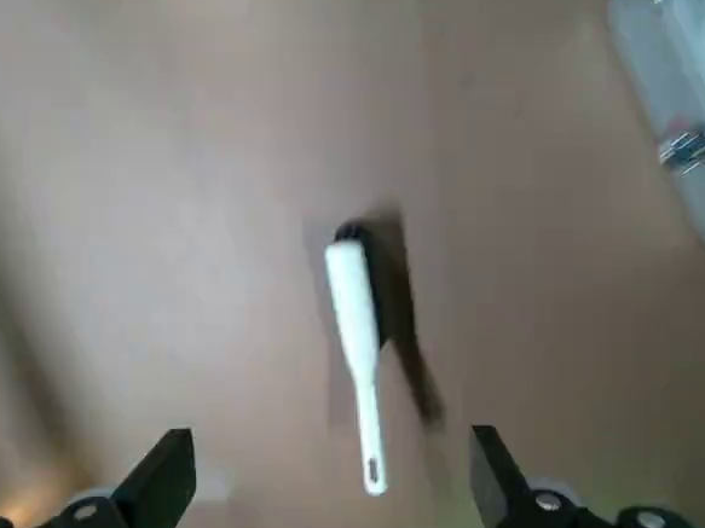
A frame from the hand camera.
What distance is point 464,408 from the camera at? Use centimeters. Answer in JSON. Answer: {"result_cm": 55.1}
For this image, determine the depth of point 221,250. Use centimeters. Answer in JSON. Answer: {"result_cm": 54.7}
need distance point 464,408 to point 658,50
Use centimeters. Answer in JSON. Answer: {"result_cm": 40.3}
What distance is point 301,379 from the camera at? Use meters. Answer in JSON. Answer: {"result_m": 0.584}
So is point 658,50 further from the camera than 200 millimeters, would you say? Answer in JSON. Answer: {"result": true}
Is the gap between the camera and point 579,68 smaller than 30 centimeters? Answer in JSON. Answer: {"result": false}
